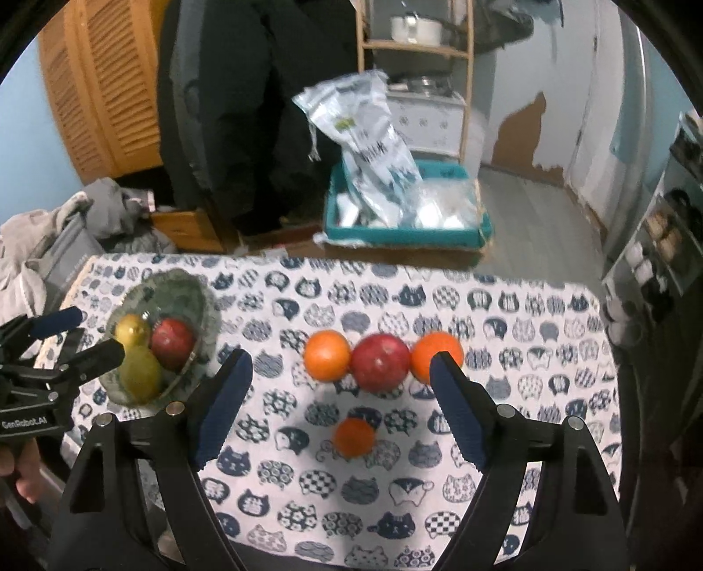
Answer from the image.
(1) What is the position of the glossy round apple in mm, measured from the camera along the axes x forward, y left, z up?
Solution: (278, -43, -82)
